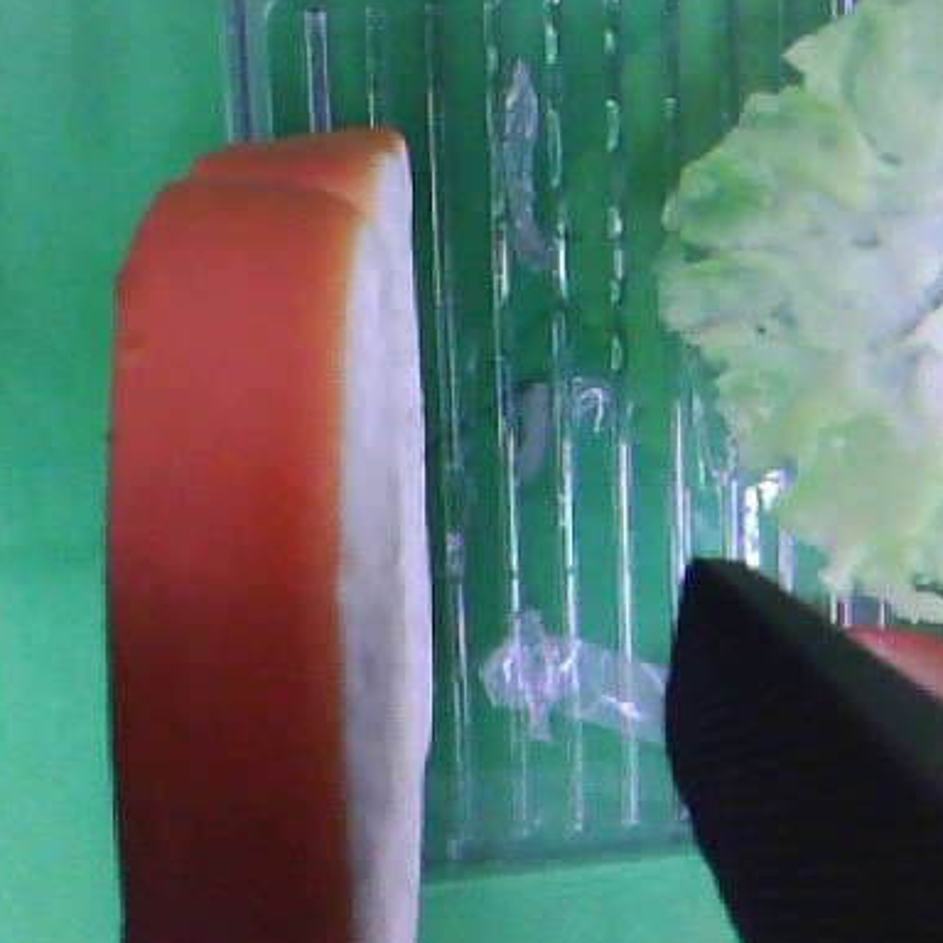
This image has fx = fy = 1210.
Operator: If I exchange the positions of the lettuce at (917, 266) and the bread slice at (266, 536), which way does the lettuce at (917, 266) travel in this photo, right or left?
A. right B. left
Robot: B. left
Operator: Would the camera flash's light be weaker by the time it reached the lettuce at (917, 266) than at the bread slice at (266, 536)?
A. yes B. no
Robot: A. yes
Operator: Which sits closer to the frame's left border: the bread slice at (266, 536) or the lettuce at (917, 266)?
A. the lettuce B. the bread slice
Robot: B. the bread slice
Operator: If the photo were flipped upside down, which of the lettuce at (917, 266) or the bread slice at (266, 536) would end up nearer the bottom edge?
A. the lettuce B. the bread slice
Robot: A. the lettuce
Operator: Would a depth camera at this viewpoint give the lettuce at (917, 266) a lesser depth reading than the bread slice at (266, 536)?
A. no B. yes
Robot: A. no
